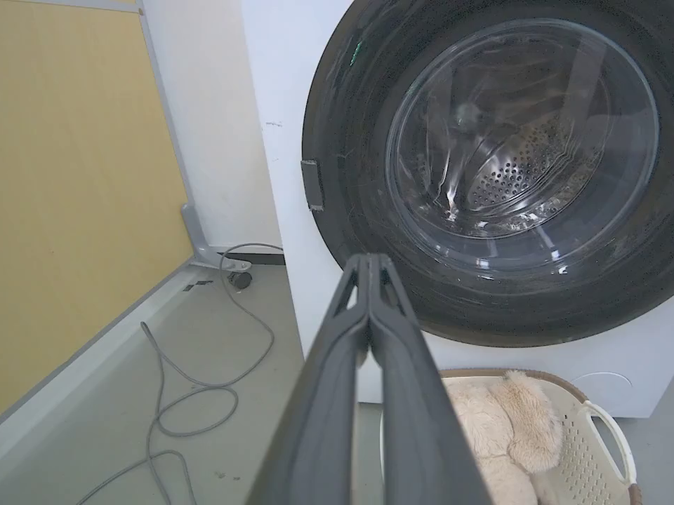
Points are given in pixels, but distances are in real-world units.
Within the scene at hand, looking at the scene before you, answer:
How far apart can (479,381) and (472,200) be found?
0.920 feet

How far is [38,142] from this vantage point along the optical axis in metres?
0.707

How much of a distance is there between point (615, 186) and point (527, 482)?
405 millimetres

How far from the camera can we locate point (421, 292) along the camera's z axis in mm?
468

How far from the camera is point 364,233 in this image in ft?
1.482

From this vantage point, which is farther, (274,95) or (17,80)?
(17,80)

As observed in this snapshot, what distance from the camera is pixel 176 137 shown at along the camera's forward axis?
1.074 m

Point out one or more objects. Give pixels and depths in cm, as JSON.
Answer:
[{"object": "perforated steel drum", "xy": [527, 175], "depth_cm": 42.5}]

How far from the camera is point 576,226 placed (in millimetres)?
428

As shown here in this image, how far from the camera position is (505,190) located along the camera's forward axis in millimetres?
442

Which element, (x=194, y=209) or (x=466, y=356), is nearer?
(x=466, y=356)

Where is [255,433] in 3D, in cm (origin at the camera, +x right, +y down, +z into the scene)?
(-15.2, 34.4, 67.7)

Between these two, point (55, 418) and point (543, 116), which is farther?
point (55, 418)

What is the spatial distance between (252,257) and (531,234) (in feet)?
3.172

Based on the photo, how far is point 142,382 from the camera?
0.836m

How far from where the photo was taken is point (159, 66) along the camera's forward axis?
0.975m

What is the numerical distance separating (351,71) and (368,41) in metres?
0.034

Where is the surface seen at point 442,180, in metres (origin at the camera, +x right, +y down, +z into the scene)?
(0.144, -0.099, 0.459)
